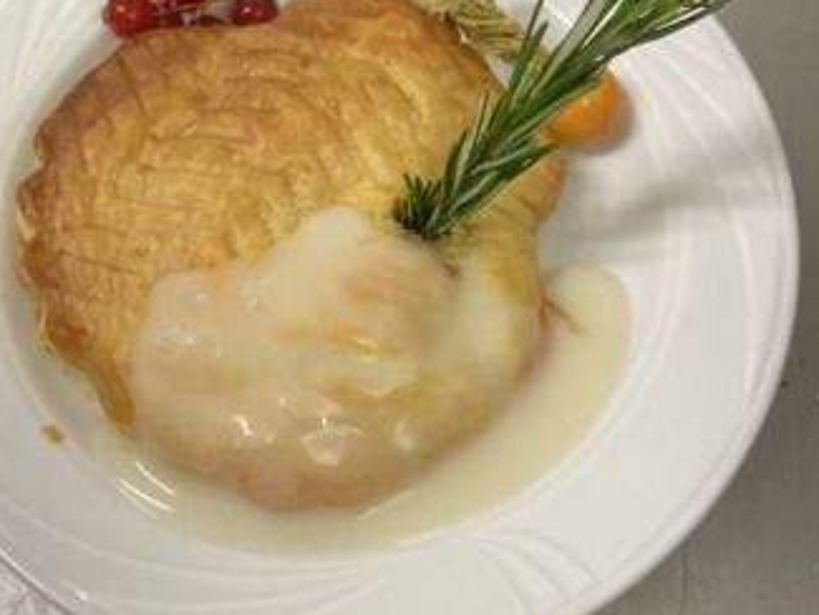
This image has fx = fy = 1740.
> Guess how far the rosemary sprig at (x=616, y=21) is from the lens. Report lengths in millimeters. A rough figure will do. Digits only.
463
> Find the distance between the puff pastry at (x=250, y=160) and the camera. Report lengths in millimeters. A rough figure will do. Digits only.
510
